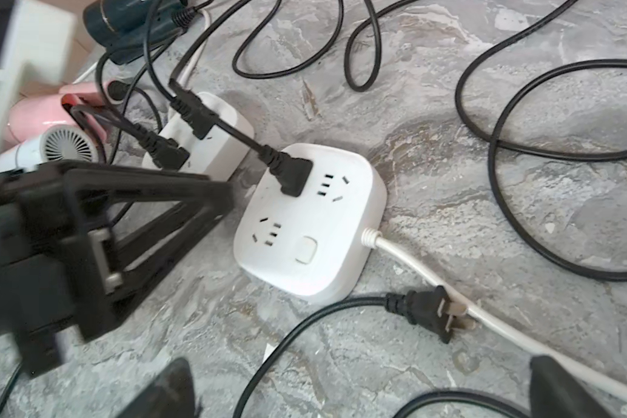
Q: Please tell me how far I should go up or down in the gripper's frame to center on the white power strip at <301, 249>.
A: Down by 8.9 centimeters.
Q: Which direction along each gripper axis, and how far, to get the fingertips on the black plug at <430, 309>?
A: Right by 3.5 centimeters; down by 8.4 centimeters; forward by 10.0 centimeters.
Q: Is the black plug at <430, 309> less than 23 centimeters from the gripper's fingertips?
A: Yes.
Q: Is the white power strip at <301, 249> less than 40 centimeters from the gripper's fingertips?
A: Yes.
